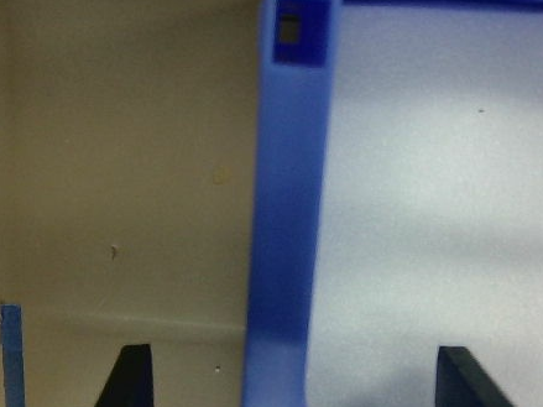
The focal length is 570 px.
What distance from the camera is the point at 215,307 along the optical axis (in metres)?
0.254

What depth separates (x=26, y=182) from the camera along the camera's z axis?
240 millimetres

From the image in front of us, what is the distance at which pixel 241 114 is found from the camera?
0.753ft

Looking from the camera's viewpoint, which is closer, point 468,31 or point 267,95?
point 267,95

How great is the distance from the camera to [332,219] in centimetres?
21.5

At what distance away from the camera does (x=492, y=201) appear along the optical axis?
213 mm

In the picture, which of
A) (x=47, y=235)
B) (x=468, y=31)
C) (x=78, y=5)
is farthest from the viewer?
(x=47, y=235)

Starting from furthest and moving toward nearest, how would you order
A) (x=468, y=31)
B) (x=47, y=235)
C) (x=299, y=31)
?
(x=47, y=235)
(x=468, y=31)
(x=299, y=31)

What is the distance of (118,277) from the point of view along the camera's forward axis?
251mm

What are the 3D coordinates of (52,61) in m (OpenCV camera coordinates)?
(-0.088, -0.058, 0.225)

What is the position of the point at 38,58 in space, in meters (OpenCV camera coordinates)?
(-0.094, -0.059, 0.225)

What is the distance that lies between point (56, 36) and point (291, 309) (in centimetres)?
17.3

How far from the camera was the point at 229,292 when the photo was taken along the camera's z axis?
252 millimetres

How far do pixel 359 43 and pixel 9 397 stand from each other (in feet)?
0.742

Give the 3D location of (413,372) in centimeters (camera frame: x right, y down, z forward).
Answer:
(5.6, 6.7, 23.2)

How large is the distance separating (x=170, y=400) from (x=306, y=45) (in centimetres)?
21.9

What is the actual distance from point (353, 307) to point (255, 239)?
135 mm

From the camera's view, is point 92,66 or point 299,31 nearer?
point 299,31

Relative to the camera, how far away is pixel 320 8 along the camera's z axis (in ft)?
0.286

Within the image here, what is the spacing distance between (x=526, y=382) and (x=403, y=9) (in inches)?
5.96

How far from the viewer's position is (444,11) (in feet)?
0.648
